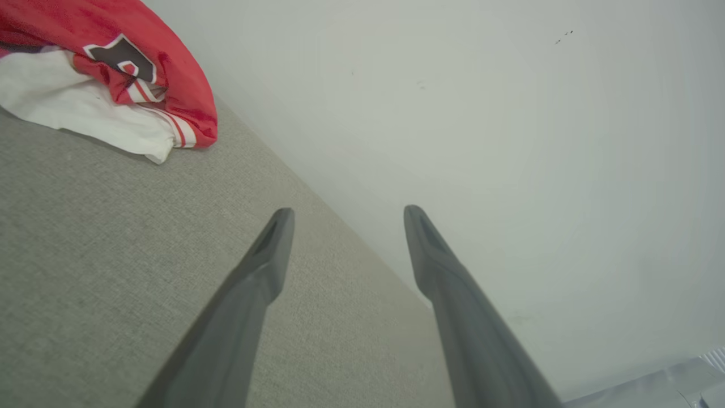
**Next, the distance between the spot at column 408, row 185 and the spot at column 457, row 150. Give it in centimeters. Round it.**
13 cm

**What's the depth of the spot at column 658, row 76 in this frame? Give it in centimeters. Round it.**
52 cm

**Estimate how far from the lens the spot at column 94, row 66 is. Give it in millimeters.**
208 mm

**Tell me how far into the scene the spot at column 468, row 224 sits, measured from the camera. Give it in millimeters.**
691 mm

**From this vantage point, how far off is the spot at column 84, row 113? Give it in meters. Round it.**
0.20 m

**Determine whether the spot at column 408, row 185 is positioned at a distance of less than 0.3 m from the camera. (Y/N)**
N

